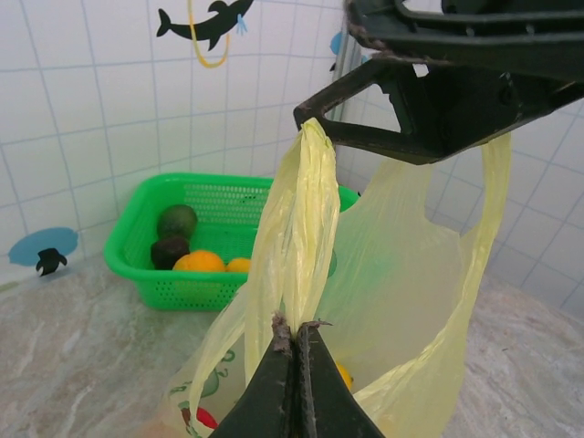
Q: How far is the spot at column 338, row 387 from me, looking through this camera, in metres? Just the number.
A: 0.063
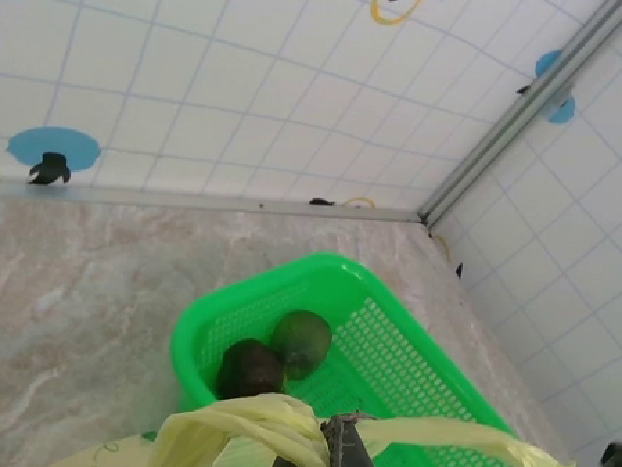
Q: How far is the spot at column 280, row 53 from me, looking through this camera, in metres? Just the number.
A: 0.598
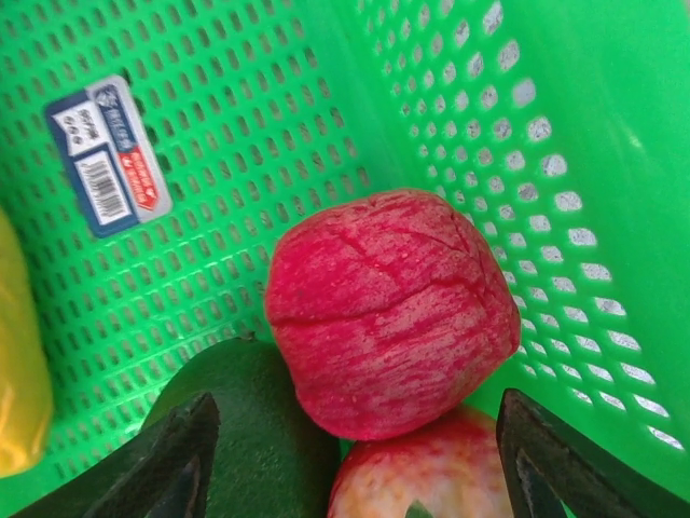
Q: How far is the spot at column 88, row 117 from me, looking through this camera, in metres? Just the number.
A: 0.159
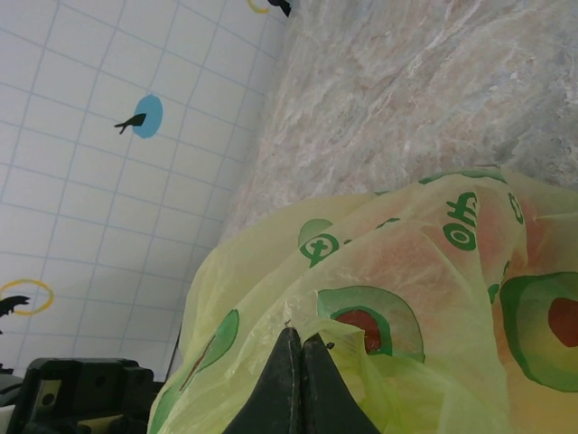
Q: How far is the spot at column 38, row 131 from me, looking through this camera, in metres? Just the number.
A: 0.601
